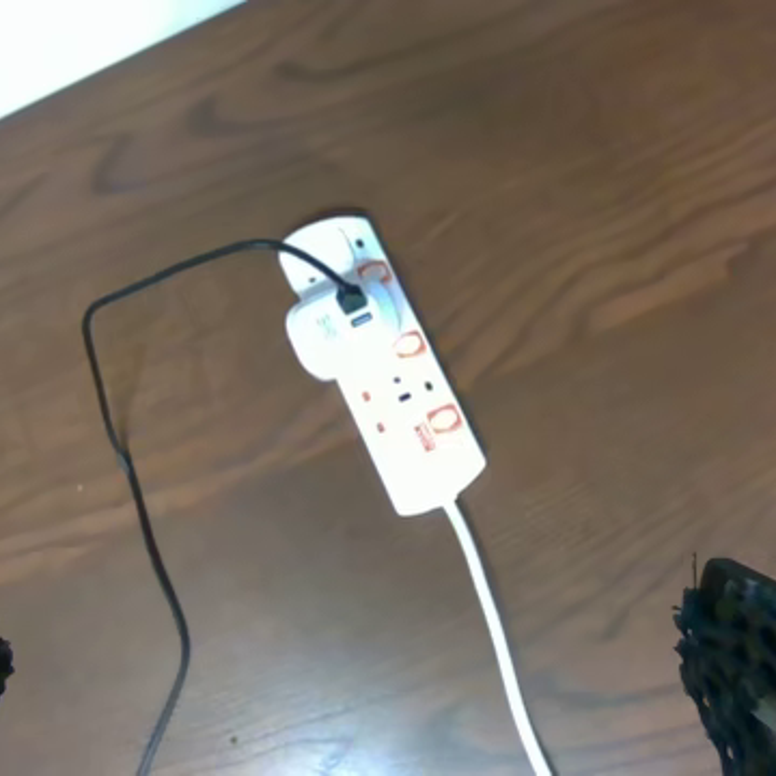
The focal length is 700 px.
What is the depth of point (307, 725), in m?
0.454
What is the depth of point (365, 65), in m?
0.528
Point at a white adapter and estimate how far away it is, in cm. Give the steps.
Pixel: (365, 348)
Endpoints: (304, 229), (442, 504)
Apparent span = √((442 − 304)² + (504 − 229)²) = 308 px
Actual span ≈ 20.8 cm
Depth = focal length × actual span ÷ apparent span = 700 × 20.8 ÷ 308 = 47.3 cm
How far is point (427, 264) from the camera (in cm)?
49.6
